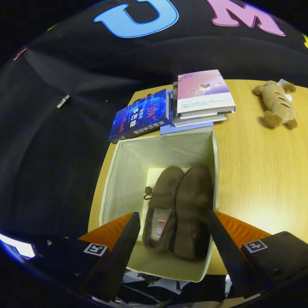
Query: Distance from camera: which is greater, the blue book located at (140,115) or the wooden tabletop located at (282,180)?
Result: the blue book
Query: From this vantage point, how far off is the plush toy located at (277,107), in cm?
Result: 26.7 centimetres
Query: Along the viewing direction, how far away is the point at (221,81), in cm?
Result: 35.9 centimetres
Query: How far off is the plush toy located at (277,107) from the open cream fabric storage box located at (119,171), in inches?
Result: 18.6 inches
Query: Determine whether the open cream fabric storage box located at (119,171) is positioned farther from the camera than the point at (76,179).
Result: no
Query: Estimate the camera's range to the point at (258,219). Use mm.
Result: 227 millimetres
